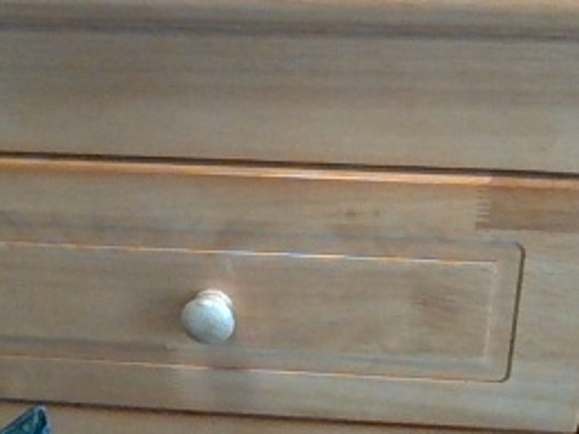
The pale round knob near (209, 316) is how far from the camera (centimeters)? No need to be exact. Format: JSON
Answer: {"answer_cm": 42}
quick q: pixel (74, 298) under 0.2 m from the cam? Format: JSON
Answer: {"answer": false}
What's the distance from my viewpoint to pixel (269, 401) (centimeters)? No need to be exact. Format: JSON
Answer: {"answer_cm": 47}
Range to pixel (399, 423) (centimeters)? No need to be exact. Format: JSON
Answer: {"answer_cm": 47}
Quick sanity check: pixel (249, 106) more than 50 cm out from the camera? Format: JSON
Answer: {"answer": false}
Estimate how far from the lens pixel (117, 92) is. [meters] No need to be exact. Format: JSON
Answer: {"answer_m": 0.39}
